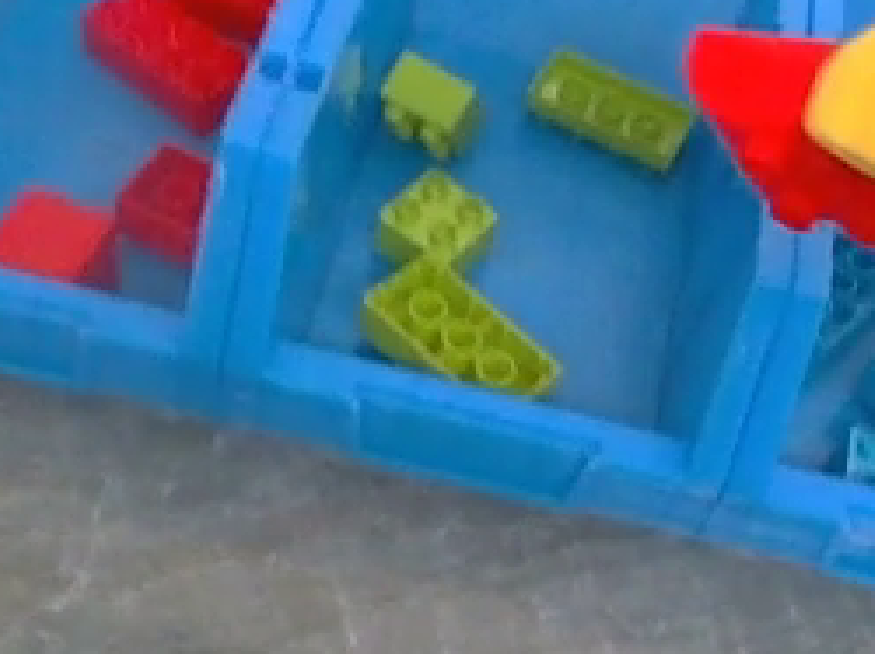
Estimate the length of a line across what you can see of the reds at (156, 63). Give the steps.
Real span ≈ 3.6 cm
Edges: (137, 91), (192, 14)
Span in the image = √((192 − 137)² + (91 − 14)²) = 95 px
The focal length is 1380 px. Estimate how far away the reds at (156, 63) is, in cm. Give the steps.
Distance from the camera = focal length × real span ÷ span in the image = 1380 × 3.6 ÷ 95 = 52.3 cm
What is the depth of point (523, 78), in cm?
57.3
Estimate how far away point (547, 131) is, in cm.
55.8
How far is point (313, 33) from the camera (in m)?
0.406
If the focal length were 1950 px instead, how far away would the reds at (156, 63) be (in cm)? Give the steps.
Distance from the camera = focal length × real span ÷ span in the image = 1950 × 3.6 ÷ 95 = 73.9 cm
